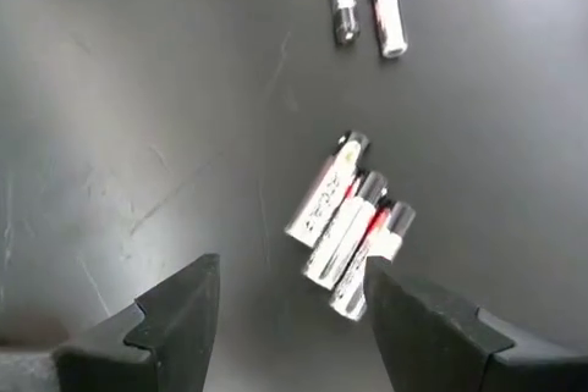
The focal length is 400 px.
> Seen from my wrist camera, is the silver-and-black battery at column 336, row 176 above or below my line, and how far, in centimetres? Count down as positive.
-0.7
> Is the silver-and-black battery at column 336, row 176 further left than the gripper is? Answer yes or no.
No
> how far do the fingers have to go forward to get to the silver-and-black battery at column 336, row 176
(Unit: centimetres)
7.6
